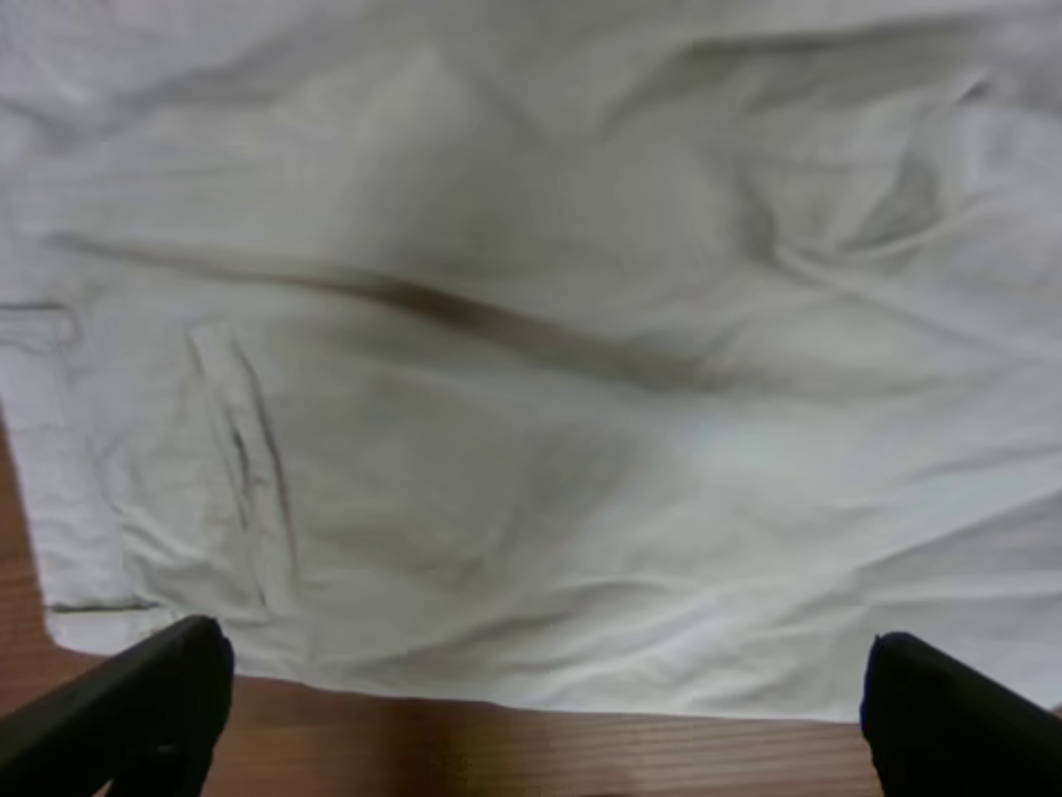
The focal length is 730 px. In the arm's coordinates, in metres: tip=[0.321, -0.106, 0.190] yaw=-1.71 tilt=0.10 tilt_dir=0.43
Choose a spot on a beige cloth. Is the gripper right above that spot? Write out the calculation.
Beige cloth: pixel (573, 381)
Where the gripper would land: (577, 310)
Gap right in the picture ≈ -0.001 m
Gap up in the picture ≈ -0.028 m
Picture right, in the arm's axes = (cos(yaw), sin(yaw)) = (cos(-1.71), sin(-1.71)) = (-0.139, -0.990)
Picture up, in the arm's axes = (-sin(yaw), cos(yaw)) = (0.990, -0.139)
Move = gap right × picture right + gap up × picture up = -0.001 × (-0.139, -0.990) + (-0.028) × (0.990, -0.139) = (-0.028, 0.005) m
Goal = tip + move = (0.321, -0.106) + (-0.028, 0.005) = (0.293, -0.101) m
Length of the move = √((-0.028)² + 0.005²) = 0.028 m
Lined up (within 0.02 m)? 0.028 ≥ 0.02, so no
